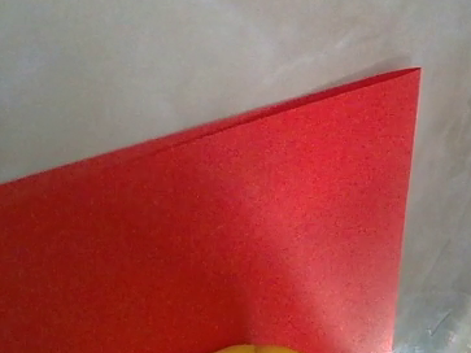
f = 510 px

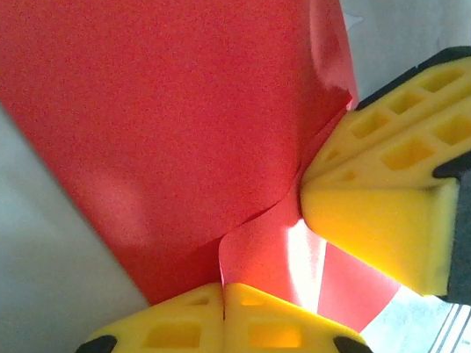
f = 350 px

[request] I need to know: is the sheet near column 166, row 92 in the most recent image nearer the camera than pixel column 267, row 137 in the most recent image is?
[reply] Yep.
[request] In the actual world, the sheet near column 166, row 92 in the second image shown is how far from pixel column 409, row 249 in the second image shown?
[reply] 6.7 cm.
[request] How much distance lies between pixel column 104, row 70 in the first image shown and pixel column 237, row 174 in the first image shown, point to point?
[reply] 2.8 cm.
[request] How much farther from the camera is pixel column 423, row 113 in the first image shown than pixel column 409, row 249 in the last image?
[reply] 3.9 cm.
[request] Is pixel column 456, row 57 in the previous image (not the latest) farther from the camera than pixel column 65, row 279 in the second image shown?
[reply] Yep.
